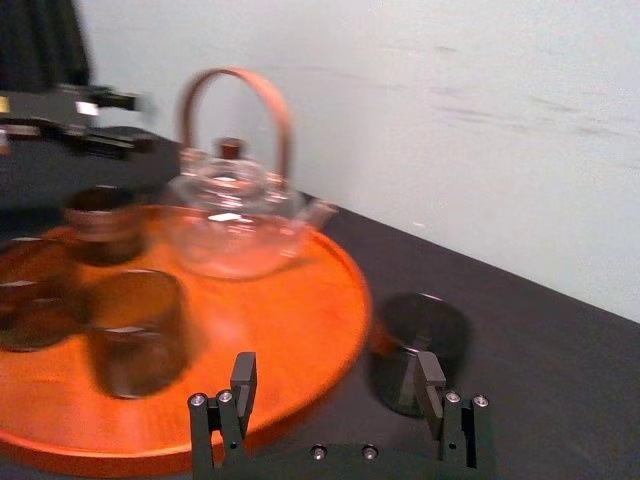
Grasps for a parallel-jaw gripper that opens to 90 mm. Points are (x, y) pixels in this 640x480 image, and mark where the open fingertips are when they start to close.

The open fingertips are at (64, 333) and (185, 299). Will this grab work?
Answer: Yes

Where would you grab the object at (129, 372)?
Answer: [[62, 347], [200, 317]]

